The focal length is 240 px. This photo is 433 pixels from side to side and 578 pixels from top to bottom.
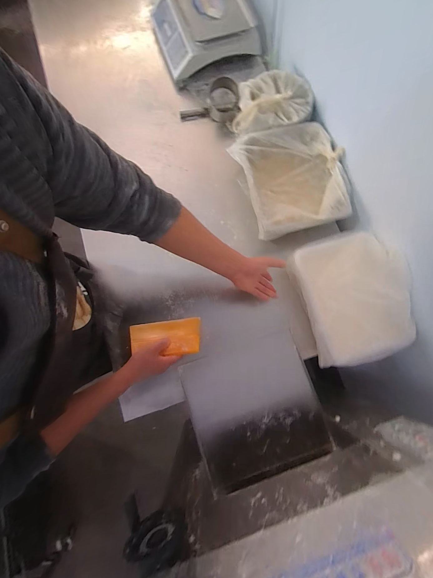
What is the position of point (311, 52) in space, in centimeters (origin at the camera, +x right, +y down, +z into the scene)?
(42.5, -106.3, 109.0)

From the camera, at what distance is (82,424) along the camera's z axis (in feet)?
1.538

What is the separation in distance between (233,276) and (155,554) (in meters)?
0.496

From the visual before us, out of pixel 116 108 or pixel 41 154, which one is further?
pixel 116 108

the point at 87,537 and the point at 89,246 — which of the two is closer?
the point at 89,246

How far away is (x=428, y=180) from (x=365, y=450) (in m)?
1.448

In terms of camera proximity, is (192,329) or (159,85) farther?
(159,85)

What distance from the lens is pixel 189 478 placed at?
578 mm

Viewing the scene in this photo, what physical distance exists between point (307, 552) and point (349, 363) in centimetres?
39.6

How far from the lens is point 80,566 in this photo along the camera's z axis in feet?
3.804

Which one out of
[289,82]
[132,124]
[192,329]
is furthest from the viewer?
[132,124]

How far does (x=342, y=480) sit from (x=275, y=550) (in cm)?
15.3

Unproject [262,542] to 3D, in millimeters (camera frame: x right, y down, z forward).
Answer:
(67, 369, 354)

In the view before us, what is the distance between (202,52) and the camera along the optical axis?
848mm

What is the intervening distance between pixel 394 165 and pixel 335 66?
0.601 meters

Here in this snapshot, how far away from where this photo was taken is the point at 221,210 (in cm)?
80.4

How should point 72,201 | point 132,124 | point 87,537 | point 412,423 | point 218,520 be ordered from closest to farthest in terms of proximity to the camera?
point 72,201
point 218,520
point 412,423
point 132,124
point 87,537

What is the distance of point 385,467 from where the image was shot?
409 millimetres

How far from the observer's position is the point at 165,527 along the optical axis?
1.300ft

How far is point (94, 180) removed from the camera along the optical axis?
0.932 feet

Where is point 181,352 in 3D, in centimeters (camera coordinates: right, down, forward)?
(-9.1, 16.2, 62.3)

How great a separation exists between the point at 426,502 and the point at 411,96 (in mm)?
1506

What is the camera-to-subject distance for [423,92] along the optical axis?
1.060 metres
